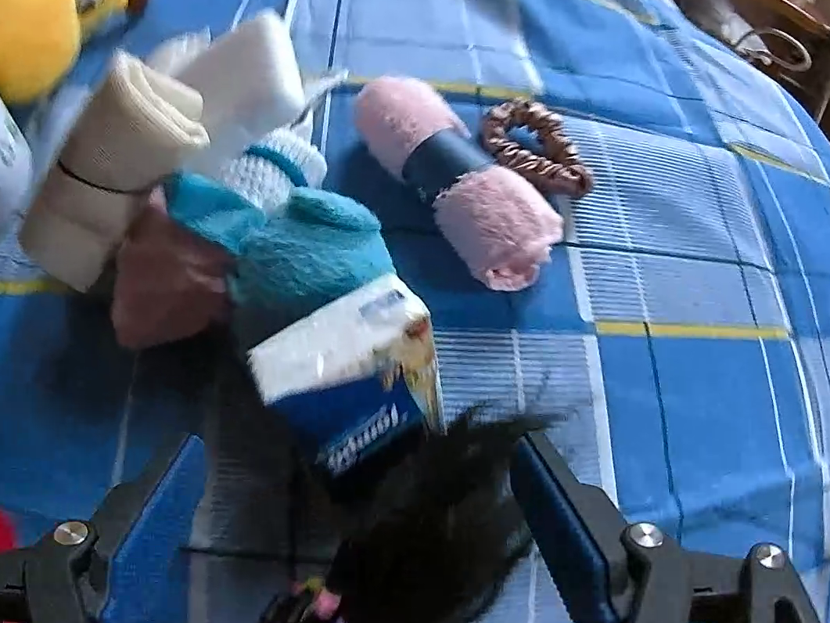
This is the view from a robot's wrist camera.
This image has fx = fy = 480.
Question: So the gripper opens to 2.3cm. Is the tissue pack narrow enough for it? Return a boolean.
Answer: False

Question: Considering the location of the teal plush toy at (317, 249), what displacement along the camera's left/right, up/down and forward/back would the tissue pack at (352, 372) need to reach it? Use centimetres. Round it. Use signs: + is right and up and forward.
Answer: (-1, 4, 3)

